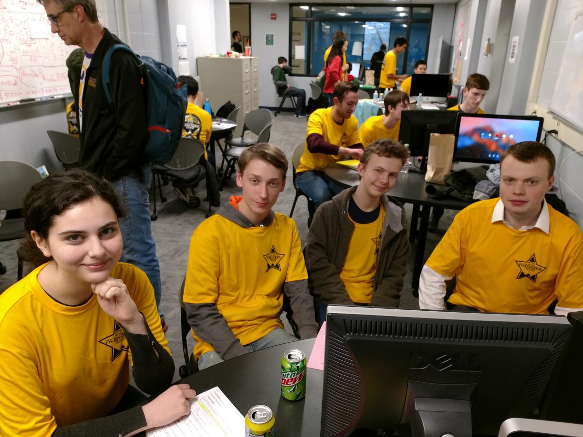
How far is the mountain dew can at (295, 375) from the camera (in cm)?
97.8
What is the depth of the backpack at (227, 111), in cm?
576.2
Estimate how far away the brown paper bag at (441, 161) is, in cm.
260.7
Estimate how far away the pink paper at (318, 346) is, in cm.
116.2
